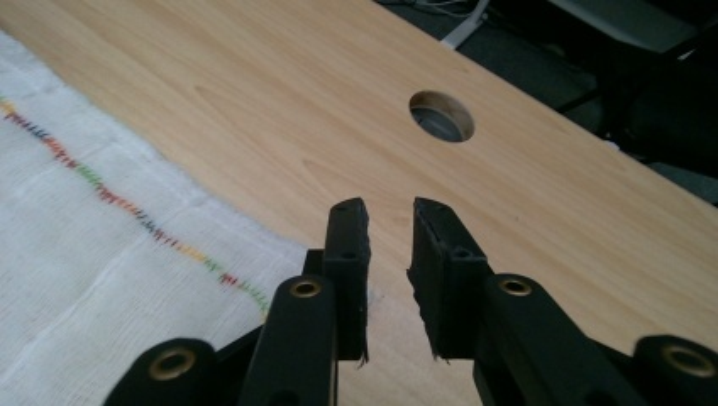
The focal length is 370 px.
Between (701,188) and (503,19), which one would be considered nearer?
(701,188)

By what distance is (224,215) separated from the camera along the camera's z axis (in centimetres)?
17.2

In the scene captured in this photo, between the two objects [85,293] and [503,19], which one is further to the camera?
[503,19]

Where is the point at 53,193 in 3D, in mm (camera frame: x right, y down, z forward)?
(-130, -4, 156)

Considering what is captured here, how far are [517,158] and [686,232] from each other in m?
0.137

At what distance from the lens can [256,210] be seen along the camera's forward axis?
0.178 metres

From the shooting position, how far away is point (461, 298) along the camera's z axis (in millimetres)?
74

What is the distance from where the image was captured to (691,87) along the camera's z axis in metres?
0.959

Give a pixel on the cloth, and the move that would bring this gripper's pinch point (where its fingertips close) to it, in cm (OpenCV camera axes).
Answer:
[85,254], offset (-11.8, 1.4, 3.4)

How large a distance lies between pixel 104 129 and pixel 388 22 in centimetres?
22.7

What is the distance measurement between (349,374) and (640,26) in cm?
199.4

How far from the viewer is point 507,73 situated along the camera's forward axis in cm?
160.0

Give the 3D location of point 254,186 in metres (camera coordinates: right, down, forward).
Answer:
(-0.052, -0.008, 0.185)

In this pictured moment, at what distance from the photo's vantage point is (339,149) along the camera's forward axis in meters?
0.215

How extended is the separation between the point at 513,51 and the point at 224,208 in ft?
6.209

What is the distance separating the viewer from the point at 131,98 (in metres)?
0.193

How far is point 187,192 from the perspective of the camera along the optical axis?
0.568ft

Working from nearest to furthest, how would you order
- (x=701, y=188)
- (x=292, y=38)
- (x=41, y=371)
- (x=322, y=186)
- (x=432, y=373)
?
(x=41, y=371), (x=432, y=373), (x=322, y=186), (x=292, y=38), (x=701, y=188)
